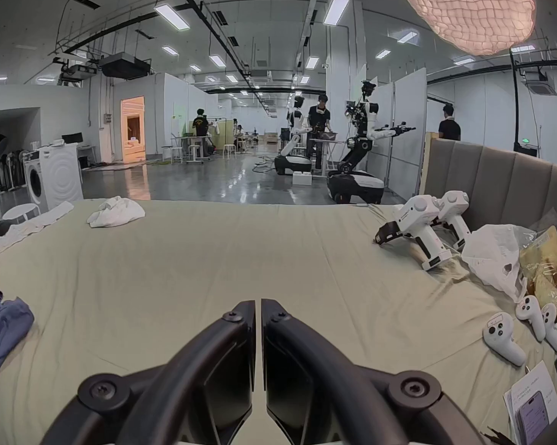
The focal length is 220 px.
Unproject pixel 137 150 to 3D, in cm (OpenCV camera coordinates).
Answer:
(-478.4, -240.0, 602.1)

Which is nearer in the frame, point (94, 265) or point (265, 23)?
point (94, 265)

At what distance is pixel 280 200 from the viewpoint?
8.878 ft

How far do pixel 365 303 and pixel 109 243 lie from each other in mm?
707

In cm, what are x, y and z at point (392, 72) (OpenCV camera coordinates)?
(403.3, -500.7, 554.7)

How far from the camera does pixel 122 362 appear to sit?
22.3cm

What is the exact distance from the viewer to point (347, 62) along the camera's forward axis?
457.6 centimetres

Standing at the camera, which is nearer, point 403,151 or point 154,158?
point 403,151

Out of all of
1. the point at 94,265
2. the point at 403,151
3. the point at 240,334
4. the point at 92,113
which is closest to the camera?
the point at 240,334

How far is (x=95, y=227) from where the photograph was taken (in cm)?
61.3

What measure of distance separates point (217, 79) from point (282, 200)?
614.3 centimetres

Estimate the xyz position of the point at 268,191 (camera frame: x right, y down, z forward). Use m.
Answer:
(-0.142, -0.443, 3.051)

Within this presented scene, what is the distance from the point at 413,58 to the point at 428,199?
27.749ft

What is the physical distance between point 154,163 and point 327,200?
524.3cm

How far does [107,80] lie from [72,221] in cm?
776.1

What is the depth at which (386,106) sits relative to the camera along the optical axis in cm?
294.1

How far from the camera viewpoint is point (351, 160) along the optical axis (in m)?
2.48

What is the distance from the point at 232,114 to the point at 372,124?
555.2 cm

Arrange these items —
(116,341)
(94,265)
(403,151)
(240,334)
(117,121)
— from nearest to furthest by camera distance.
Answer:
(240,334)
(116,341)
(94,265)
(403,151)
(117,121)

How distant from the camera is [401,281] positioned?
17.93 inches

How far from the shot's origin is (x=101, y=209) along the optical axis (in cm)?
67.0

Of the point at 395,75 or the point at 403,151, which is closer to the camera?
the point at 403,151

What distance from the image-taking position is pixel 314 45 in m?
5.03
